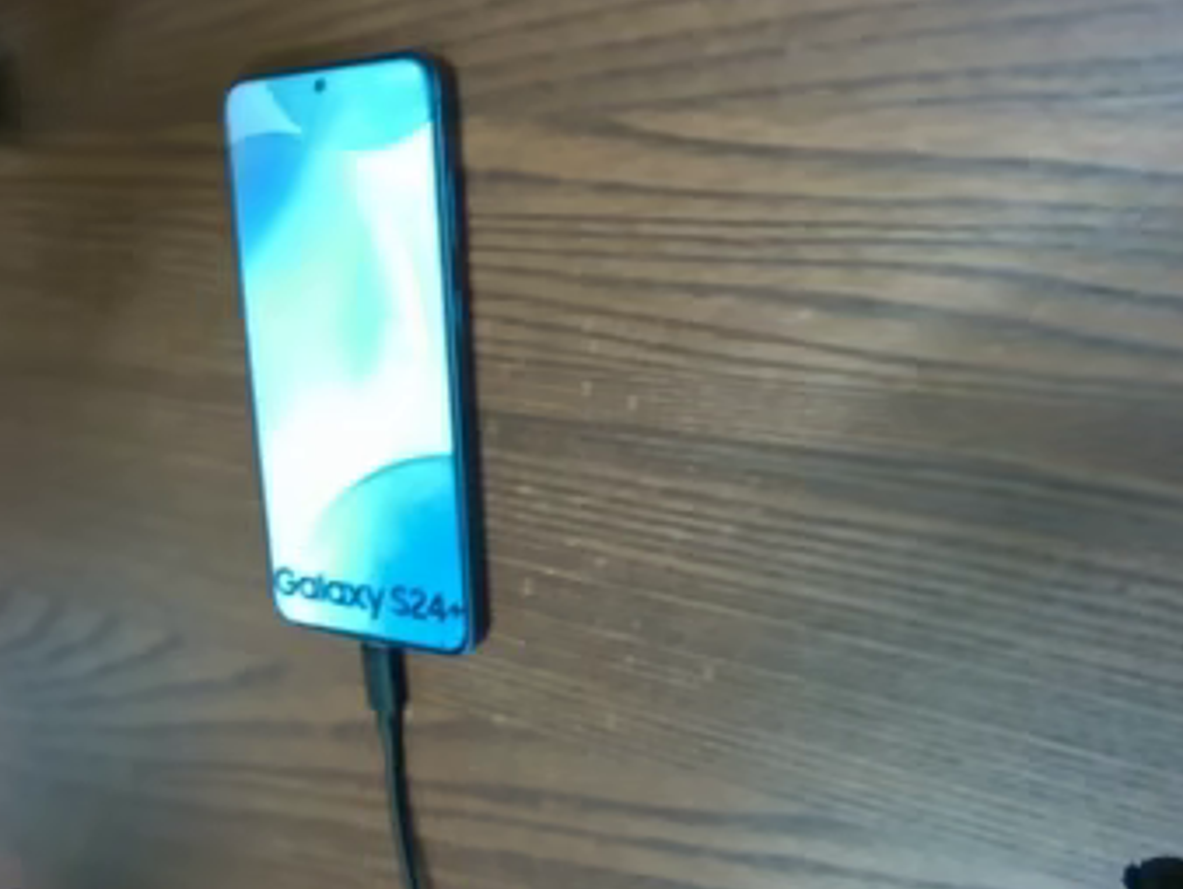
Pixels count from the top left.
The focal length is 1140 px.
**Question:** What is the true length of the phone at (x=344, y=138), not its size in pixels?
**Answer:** 15.6 centimeters.

